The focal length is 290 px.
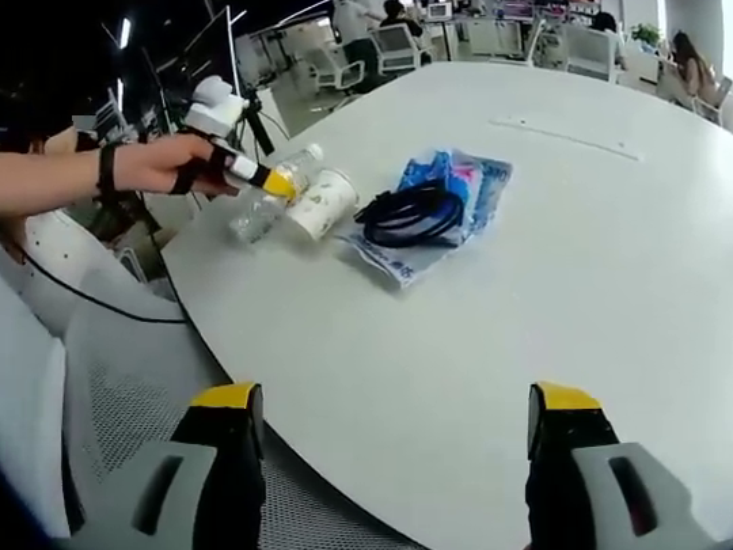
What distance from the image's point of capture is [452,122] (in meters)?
0.480

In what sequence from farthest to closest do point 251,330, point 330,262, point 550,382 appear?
point 330,262, point 251,330, point 550,382

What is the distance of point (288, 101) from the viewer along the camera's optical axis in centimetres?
406.2

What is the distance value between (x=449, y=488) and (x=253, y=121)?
845 millimetres

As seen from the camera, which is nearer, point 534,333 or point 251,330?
point 534,333

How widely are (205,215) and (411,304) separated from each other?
49.0 cm

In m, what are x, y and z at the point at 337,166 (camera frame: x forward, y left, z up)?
(0.474, 0.053, 0.189)

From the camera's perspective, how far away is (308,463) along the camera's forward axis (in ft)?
0.625

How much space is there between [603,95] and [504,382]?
820 mm

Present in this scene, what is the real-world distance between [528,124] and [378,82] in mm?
2971

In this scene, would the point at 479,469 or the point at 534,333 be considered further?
the point at 534,333

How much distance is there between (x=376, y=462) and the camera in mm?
179

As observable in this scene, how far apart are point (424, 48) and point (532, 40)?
4.615 ft

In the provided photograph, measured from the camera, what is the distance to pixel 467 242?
0.285 metres

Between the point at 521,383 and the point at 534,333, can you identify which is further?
the point at 534,333

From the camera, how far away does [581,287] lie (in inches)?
8.30

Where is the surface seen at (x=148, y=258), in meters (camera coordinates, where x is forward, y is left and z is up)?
(1.164, 1.129, 0.063)

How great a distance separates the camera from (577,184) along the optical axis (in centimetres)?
29.0

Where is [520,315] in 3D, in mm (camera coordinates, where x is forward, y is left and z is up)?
(217, -130, -36)

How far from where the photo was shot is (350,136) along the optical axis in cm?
55.1

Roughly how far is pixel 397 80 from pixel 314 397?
974 mm

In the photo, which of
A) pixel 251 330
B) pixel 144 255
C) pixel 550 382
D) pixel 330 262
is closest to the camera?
pixel 550 382

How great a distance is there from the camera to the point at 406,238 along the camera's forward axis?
26.9 centimetres
